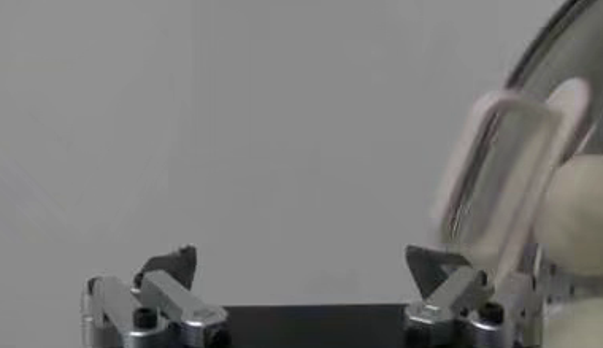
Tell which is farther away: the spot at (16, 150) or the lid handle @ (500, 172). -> Of the spot at (16, 150) and the lid handle @ (500, 172), the one with the larger depth is the spot at (16, 150).
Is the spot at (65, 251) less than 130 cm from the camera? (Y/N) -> Y
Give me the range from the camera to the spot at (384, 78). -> From the lens, the spot at (384, 78) is about 56.8 cm away.
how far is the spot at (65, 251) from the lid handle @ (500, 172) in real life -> A string stretched from the lid handle @ (500, 172) to the spot at (65, 251) would measure 47.0 cm.
